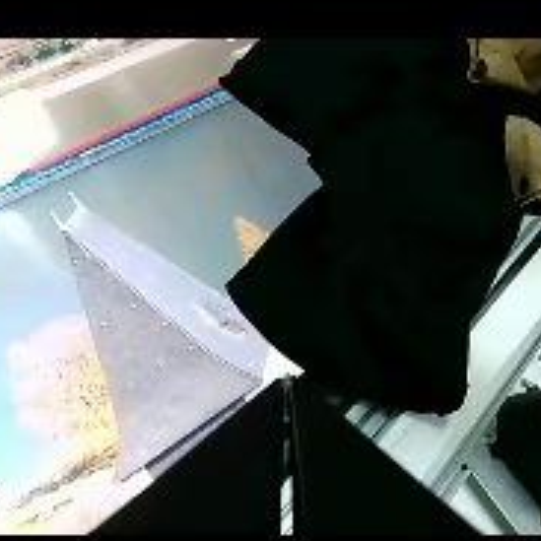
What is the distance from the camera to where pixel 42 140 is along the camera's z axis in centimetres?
62.7

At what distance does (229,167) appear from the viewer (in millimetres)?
719

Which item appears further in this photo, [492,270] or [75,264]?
[492,270]

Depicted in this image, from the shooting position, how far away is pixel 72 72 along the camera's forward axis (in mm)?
659

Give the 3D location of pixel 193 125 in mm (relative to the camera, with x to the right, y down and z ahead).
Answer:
(-76, -144, 712)

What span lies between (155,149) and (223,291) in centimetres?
15.0

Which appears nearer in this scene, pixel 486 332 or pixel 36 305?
pixel 36 305

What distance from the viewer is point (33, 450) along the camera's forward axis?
53.7 centimetres

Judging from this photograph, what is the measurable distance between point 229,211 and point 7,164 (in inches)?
8.28

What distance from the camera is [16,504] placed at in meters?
0.521

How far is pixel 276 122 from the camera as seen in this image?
756mm

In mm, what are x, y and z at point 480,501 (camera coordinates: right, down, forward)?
(227, 250, 761)

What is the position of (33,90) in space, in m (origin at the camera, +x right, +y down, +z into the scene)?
(-0.209, -0.160, 0.635)

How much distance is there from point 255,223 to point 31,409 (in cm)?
28.5

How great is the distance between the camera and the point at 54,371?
0.562 meters

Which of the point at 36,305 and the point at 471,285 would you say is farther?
the point at 471,285

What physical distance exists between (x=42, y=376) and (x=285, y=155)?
0.348 metres

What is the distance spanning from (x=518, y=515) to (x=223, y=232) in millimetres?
455

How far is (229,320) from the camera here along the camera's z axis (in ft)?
2.171

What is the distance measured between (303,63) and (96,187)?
270 mm

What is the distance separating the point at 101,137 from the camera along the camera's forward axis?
25.95 inches
